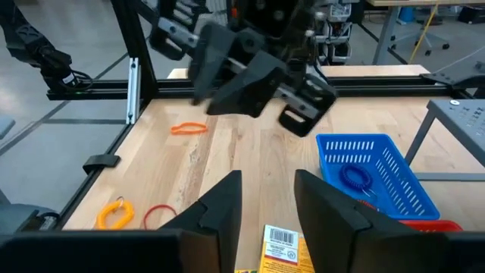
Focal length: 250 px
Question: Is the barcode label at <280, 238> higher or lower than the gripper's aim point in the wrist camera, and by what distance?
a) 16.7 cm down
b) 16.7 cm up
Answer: a

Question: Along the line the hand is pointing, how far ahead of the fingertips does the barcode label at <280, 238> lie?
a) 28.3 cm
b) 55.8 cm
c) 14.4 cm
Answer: c

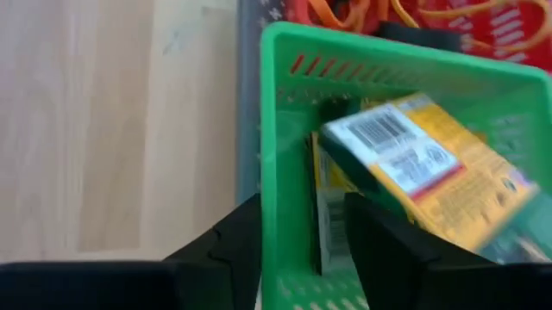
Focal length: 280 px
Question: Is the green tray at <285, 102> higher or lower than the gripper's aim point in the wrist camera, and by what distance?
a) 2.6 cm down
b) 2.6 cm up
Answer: b

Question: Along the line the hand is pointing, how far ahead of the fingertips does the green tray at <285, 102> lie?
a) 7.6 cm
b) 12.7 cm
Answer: a

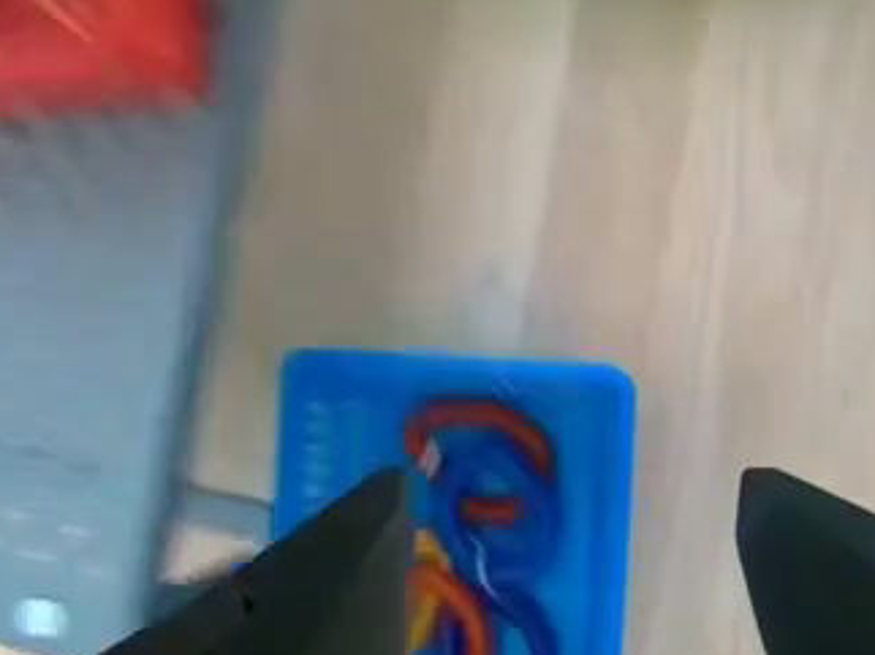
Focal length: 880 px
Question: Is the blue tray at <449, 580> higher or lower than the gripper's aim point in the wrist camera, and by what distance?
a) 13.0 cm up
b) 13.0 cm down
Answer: b

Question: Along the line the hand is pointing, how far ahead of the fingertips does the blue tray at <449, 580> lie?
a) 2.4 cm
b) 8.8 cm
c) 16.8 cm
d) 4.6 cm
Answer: c

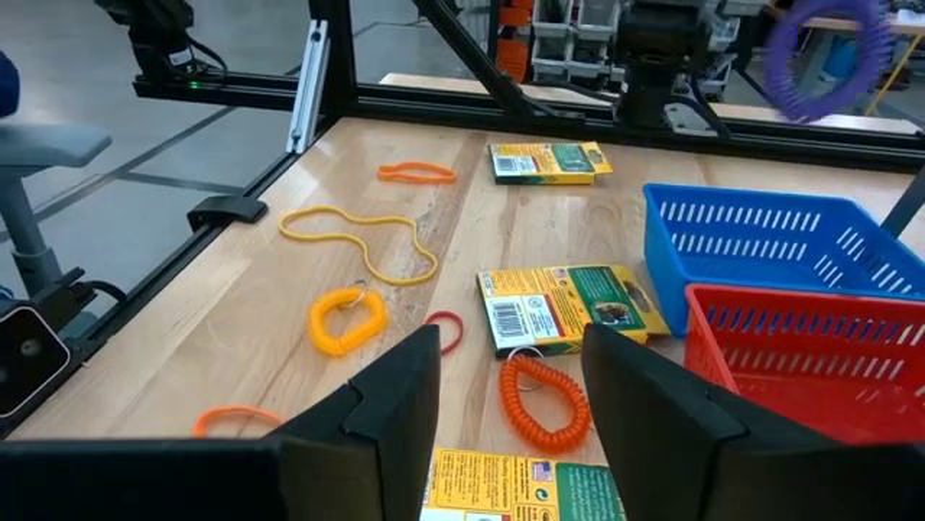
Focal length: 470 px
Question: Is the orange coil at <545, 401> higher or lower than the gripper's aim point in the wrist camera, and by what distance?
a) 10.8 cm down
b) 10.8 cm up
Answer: a

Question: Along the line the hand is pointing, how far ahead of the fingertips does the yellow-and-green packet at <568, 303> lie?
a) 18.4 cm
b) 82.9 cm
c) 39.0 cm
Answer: a

